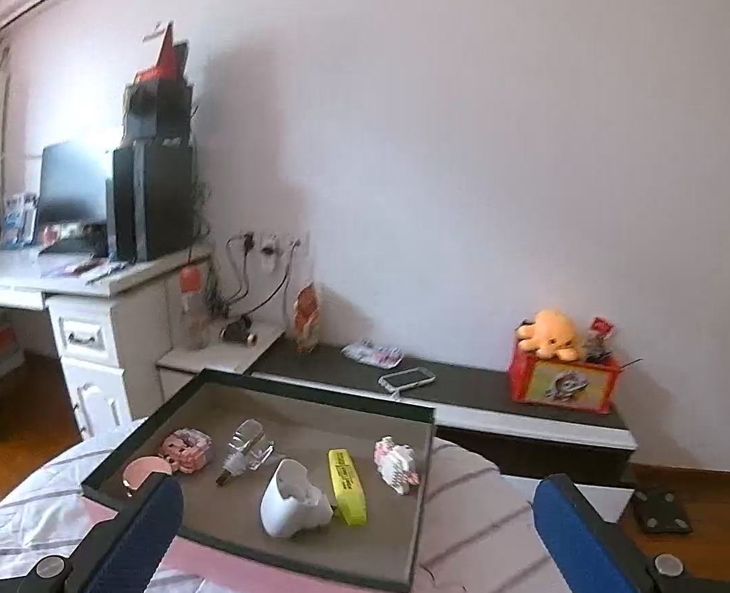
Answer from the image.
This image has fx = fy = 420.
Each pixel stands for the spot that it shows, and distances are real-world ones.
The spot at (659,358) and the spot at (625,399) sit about 0.20 m from each other.
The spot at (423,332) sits 1.40 m from the camera.
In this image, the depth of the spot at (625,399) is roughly 1.31 m.
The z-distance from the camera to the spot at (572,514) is 0.08 m.
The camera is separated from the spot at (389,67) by 1.20 m.
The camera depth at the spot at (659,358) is 1.25 m.
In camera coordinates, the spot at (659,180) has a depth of 1.11 m.
